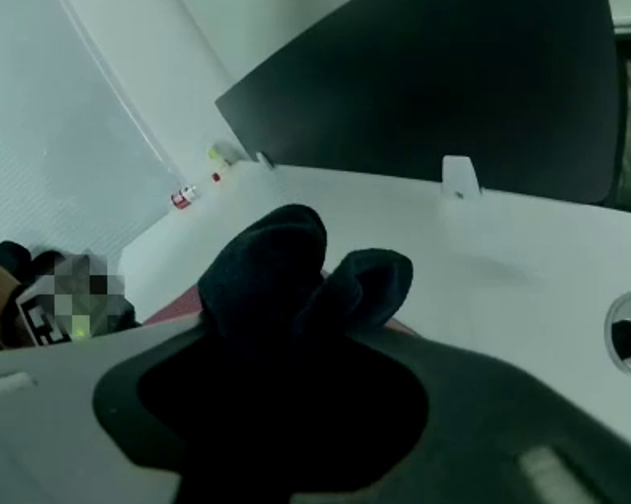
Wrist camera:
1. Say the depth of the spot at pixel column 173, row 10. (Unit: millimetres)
About 513 mm.
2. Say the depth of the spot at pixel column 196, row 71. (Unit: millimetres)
About 667 mm.
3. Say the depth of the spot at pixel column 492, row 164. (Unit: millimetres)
About 227 mm.
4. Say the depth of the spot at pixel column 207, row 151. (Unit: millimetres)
About 819 mm.
